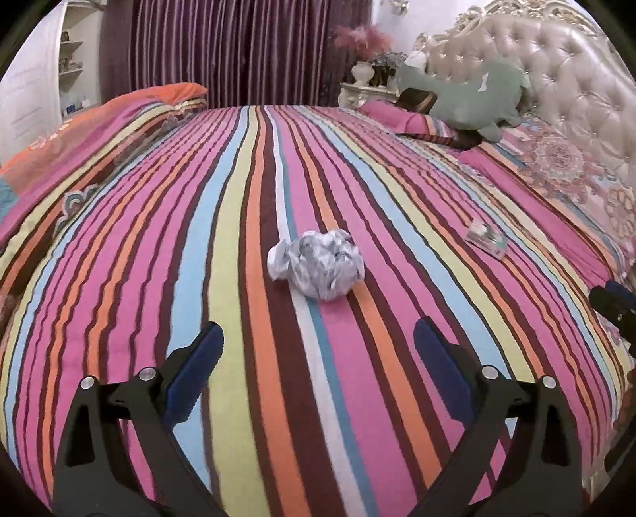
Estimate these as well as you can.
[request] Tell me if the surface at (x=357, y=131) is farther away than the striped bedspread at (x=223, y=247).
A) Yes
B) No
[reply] A) Yes
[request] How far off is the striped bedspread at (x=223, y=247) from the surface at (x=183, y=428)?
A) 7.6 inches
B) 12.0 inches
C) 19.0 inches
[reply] A) 7.6 inches
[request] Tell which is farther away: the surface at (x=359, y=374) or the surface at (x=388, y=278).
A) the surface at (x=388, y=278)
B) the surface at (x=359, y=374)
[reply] A) the surface at (x=388, y=278)
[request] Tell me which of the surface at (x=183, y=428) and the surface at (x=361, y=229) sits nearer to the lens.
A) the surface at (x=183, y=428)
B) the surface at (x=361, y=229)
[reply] A) the surface at (x=183, y=428)
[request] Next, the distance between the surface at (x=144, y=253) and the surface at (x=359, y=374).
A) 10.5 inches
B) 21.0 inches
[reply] A) 10.5 inches
